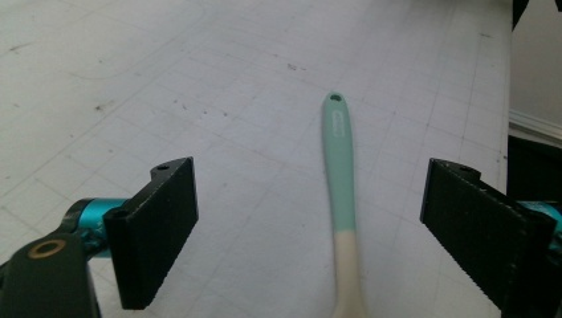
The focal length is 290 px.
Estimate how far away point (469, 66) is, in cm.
24.6
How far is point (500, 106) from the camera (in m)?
0.216
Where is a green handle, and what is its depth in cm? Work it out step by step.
Location: (336, 125)
Edges: (324, 163), (352, 160)
Size in the image = sqrt((352 - 324)**2 + (163 - 160)**2) = 28 px
Physical size ~ 1.7 cm
Distance from the camera = focal length * physical size / size in the image = 290 * 1.7 / 28 = 17.6 cm
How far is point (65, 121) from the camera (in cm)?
19.2
